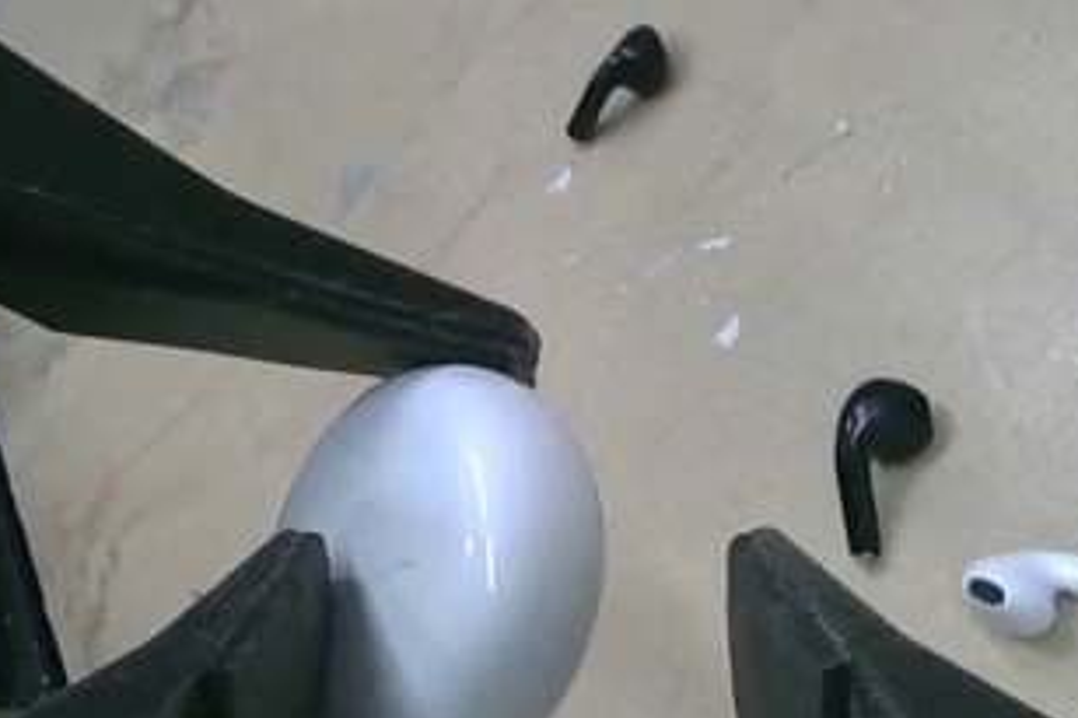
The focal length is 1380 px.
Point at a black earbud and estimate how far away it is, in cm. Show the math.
Location: (883, 425)
Edges: (844, 515), (905, 385)
Size in the image = √((905 - 844)² + (515 - 385)²) = 144 px
Real size ≈ 2.6 cm
Distance from the camera = focal length · real size / size in the image = 1380 · 2.6 / 144 = 24.9 cm
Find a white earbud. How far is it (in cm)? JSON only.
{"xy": [1016, 590], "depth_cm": 22.1}
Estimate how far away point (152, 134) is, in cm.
49.6
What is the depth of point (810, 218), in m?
0.285
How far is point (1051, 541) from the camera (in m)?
0.232
